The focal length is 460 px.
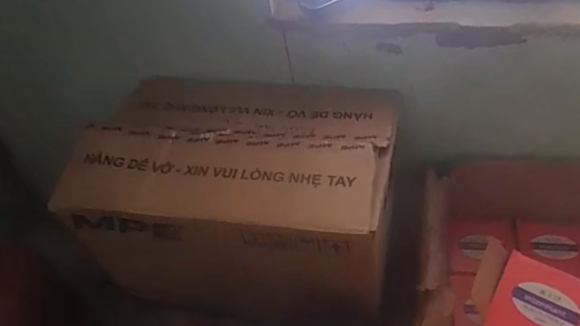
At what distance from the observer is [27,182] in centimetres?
128.0

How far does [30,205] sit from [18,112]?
0.293m

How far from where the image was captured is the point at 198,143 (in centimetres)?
71.3

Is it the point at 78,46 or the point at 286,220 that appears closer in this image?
the point at 286,220

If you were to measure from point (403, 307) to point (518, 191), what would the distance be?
31.8cm

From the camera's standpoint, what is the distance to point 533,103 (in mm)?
714

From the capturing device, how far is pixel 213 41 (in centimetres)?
88.6

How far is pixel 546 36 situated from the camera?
0.632 meters

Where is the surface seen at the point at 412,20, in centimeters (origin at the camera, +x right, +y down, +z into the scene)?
(18.5, -21.5, 67.8)

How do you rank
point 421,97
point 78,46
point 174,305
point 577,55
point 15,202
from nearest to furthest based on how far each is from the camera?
point 577,55 < point 421,97 < point 174,305 < point 78,46 < point 15,202

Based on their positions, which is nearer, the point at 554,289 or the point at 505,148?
the point at 554,289

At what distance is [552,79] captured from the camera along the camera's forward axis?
67.8cm

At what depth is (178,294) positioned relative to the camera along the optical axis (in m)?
0.884

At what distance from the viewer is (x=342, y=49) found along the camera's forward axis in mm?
735

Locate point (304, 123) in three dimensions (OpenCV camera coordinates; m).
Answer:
(0.024, -0.063, 0.728)

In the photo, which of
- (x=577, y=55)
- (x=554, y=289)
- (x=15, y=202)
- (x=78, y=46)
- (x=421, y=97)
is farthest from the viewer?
(x=15, y=202)

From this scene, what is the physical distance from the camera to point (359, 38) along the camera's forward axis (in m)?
0.711

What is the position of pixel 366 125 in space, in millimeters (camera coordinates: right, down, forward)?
(118, -57, 698)

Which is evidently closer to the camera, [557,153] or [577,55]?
[577,55]

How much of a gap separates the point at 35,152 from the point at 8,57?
0.276m

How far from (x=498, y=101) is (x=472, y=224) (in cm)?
26.2

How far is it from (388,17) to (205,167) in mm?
362

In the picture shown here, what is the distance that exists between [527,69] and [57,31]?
0.892 m
